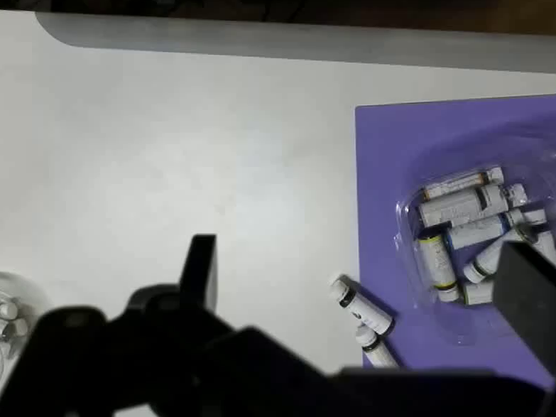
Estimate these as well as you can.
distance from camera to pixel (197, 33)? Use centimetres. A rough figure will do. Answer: About 54cm from the camera.
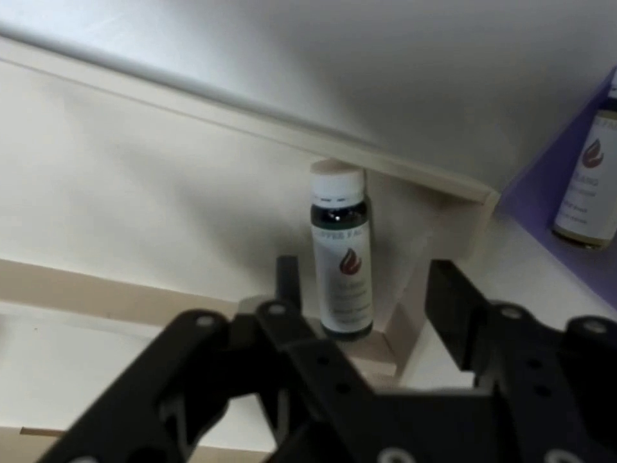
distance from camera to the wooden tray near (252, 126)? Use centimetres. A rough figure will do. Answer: About 16cm from the camera.
